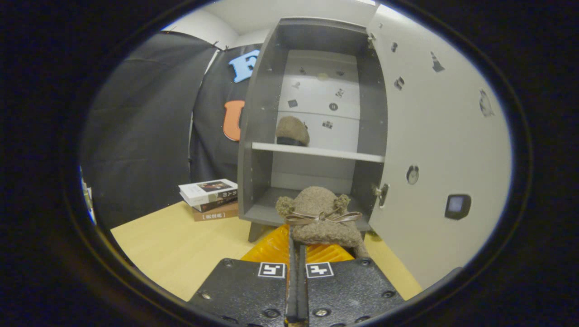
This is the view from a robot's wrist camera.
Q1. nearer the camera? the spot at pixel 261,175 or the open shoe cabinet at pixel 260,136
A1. the open shoe cabinet at pixel 260,136

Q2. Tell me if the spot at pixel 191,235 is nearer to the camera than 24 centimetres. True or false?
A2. false

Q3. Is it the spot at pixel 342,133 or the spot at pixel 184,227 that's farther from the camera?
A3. the spot at pixel 342,133

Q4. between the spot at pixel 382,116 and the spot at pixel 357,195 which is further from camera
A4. the spot at pixel 357,195

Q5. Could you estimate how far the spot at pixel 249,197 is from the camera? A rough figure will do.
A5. 39 centimetres

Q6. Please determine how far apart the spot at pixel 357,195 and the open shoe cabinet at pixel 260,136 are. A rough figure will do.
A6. 41 centimetres

